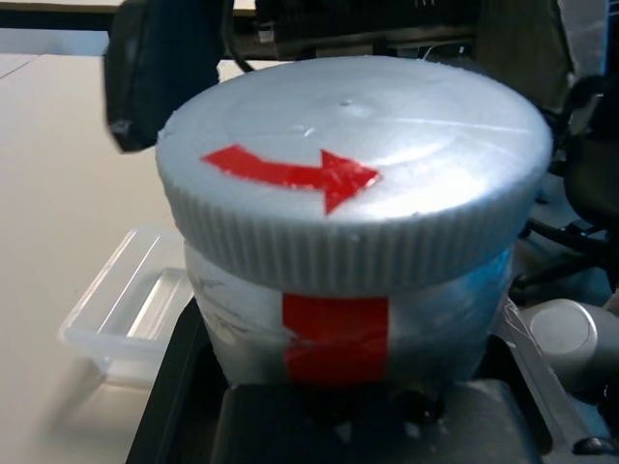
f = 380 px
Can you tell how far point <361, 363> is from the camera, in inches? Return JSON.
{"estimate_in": 2.5}
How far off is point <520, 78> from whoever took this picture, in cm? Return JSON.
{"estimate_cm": 11.1}
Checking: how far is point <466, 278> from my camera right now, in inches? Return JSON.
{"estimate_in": 2.4}
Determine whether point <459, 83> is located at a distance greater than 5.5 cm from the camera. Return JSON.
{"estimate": true}
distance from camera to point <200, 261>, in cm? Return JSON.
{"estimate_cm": 6.5}
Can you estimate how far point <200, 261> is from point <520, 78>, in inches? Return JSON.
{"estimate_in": 4.1}
